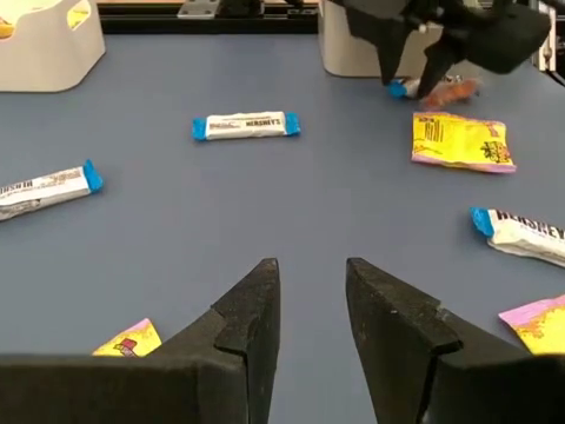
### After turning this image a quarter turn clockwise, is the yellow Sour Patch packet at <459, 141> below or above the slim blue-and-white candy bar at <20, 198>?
below

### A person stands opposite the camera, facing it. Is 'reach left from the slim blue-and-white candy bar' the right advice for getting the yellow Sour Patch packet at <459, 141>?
yes

